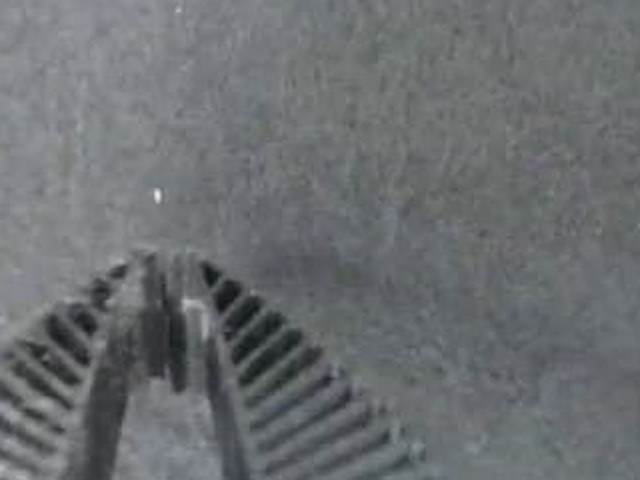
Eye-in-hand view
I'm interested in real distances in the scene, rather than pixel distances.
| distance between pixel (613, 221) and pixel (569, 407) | 2.7 cm |
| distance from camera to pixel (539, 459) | 13.9 cm |
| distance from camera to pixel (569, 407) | 13.8 cm |
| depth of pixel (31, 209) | 13.2 cm |
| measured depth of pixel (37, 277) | 13.4 cm |
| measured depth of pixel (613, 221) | 13.4 cm |
